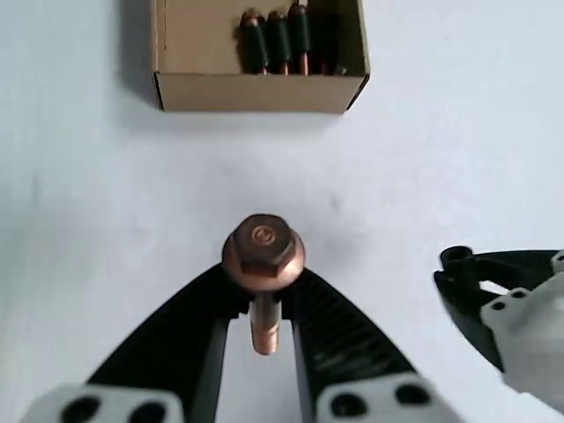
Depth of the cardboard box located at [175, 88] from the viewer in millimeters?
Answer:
279 mm.
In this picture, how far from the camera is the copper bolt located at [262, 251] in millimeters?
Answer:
110 mm.
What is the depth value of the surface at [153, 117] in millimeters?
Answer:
307 mm.
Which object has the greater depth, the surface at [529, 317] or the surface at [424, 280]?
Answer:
The surface at [424, 280].
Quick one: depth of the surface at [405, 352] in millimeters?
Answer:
294 mm.
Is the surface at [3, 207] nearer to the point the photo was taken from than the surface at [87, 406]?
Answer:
No.
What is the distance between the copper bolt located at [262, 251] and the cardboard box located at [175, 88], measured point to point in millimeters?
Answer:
207 mm.
